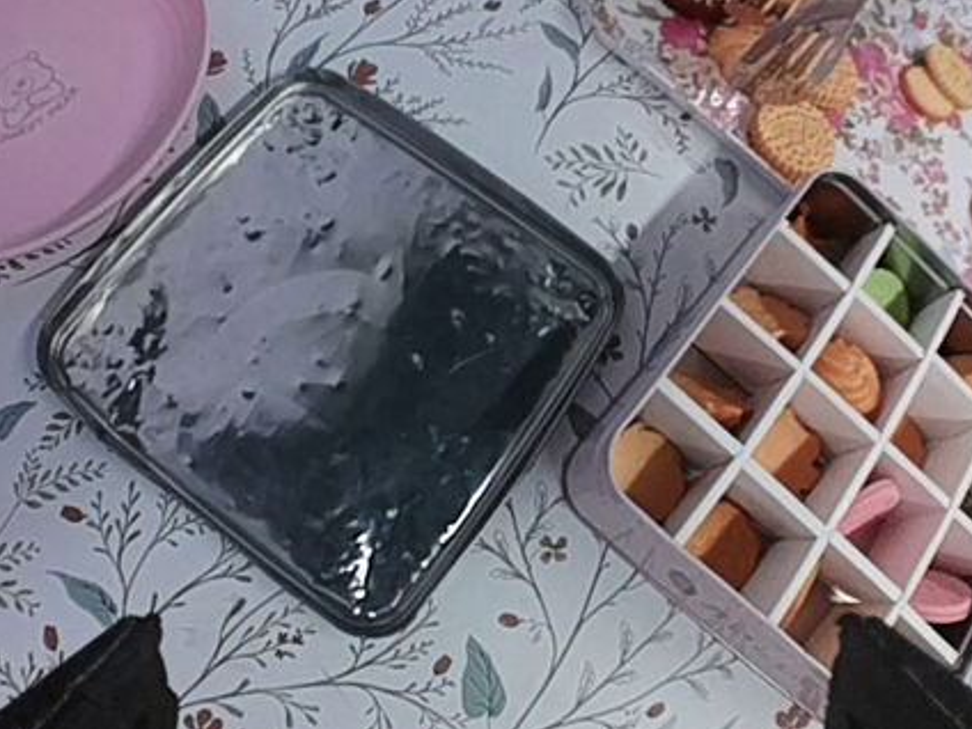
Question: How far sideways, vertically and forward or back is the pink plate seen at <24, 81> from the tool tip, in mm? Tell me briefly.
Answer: That's 228 mm left, 34 mm up and 266 mm forward.

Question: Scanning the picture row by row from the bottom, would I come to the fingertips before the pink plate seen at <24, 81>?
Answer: Yes.

